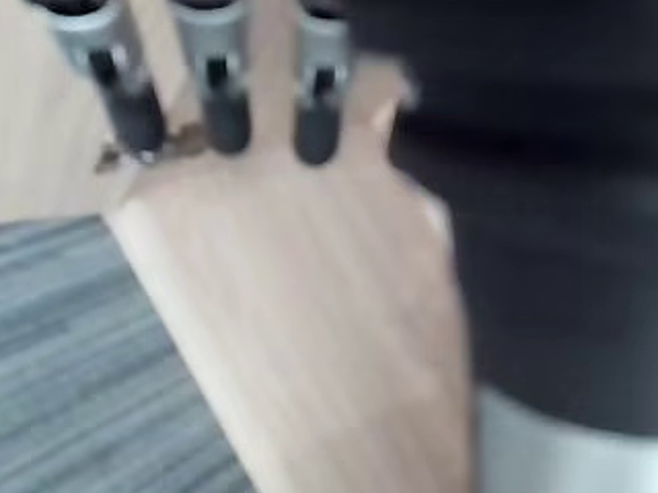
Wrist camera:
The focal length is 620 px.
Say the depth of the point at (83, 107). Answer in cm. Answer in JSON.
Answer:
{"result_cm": 40.7}
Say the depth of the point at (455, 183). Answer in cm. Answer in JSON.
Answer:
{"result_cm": 5.7}
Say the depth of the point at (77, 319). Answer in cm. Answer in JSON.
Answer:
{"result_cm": 59.9}
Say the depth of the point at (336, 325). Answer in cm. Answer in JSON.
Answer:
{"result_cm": 66.3}
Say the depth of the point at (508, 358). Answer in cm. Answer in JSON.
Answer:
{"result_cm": 6.4}
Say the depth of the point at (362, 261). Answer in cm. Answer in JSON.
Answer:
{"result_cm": 71.1}
